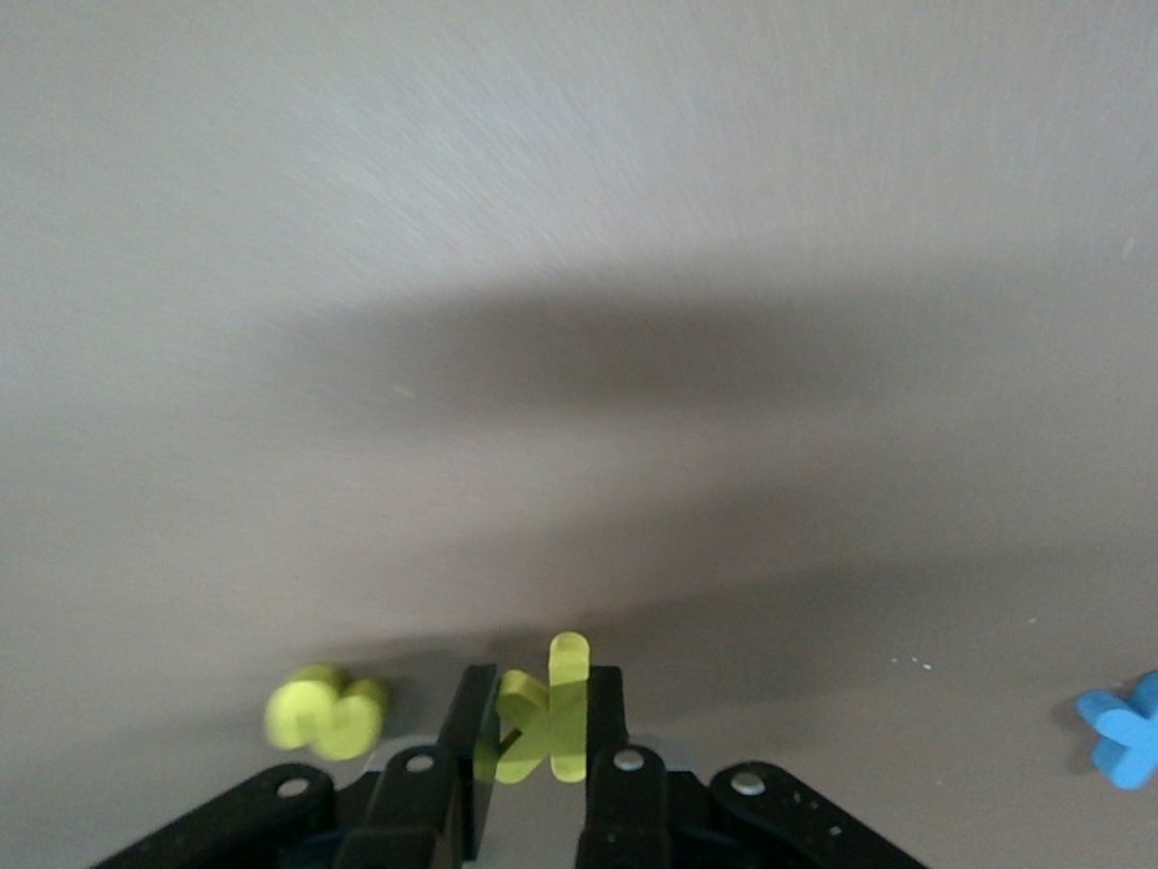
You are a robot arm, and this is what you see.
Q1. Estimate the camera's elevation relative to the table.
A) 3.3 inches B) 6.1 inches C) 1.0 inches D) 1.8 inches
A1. B

